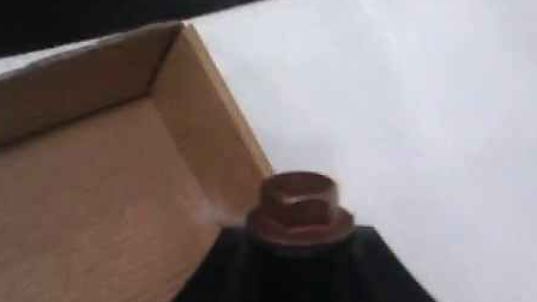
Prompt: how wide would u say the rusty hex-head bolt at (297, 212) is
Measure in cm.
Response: 1.5 centimetres

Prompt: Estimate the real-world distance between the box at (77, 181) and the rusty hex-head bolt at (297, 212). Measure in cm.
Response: 12.0 centimetres

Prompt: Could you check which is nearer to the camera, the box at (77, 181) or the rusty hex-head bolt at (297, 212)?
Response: The rusty hex-head bolt

